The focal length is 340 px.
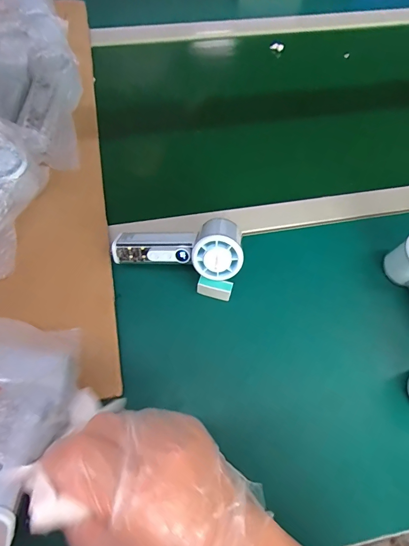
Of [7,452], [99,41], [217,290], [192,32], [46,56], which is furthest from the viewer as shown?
[192,32]

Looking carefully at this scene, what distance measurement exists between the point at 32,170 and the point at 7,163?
0.116 ft

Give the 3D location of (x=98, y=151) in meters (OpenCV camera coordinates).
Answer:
(-0.160, -0.182, 0.517)

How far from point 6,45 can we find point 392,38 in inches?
26.84

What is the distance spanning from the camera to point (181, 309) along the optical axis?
410mm

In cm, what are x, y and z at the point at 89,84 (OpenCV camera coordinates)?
(-19.0, -31.0, 56.6)

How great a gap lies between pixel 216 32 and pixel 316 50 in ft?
0.69

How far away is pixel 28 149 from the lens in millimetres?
431

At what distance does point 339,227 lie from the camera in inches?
18.60

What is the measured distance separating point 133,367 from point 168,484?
0.22 m

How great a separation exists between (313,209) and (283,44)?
1.208ft

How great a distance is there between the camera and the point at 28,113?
470 millimetres

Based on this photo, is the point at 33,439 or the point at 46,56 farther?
the point at 46,56

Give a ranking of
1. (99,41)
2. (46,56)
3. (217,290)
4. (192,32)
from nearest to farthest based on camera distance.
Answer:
(217,290)
(46,56)
(99,41)
(192,32)

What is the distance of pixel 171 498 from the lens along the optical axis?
0.17 metres

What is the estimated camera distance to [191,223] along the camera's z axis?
1.557ft

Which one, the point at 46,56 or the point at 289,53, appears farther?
the point at 289,53

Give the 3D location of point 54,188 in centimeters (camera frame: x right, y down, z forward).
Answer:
(-20.2, -11.3, 46.2)

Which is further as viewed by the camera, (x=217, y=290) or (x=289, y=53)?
(x=289, y=53)

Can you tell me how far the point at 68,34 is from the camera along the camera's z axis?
0.57 metres

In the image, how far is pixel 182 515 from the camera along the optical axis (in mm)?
173

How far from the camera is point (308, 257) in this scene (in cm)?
45.6

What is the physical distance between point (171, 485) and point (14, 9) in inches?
27.69
